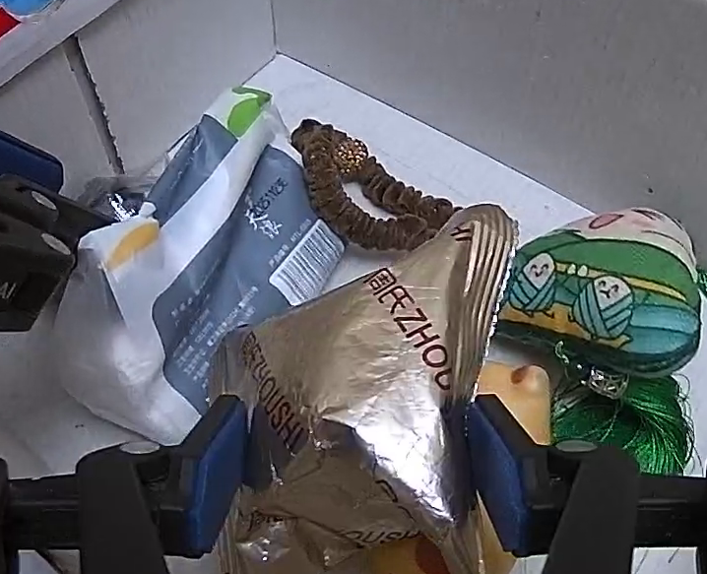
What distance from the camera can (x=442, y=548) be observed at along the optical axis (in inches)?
4.98

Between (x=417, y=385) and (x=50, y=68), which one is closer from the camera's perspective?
(x=417, y=385)

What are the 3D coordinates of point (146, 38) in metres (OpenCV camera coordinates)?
(-0.076, -0.090, 0.251)

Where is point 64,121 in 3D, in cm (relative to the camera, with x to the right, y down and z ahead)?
(-10.2, -5.7, 24.1)

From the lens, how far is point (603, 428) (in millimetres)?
226

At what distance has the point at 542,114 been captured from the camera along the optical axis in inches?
10.18

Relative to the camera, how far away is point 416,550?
0.151 m

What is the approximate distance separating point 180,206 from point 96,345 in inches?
1.84

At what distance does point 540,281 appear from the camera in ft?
0.722

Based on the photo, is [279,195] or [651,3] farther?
[279,195]

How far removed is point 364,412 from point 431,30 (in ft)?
0.592

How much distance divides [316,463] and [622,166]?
0.175 metres

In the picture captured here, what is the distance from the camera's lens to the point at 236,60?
305mm

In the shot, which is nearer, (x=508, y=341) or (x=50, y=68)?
(x=50, y=68)

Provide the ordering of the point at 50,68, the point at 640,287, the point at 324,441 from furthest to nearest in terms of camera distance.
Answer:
the point at 50,68 → the point at 640,287 → the point at 324,441

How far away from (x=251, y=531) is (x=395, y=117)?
20.8 cm

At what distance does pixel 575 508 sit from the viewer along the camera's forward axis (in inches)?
3.18

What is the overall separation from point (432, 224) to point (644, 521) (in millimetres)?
180

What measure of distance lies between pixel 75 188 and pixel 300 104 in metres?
0.104

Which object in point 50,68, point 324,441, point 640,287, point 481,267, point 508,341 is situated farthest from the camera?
point 508,341

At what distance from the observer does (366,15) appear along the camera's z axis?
0.278 meters

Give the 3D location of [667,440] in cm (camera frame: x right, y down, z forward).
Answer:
(9.9, 5.0, 21.6)

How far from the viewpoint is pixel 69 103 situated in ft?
0.779
